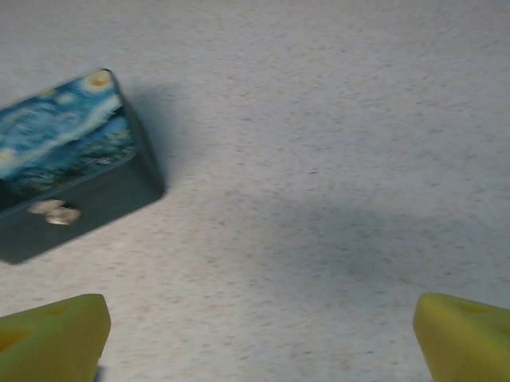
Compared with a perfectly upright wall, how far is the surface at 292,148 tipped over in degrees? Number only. 90
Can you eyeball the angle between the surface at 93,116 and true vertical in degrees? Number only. 89
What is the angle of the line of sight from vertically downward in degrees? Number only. 30
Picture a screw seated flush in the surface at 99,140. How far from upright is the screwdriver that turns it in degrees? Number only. 1
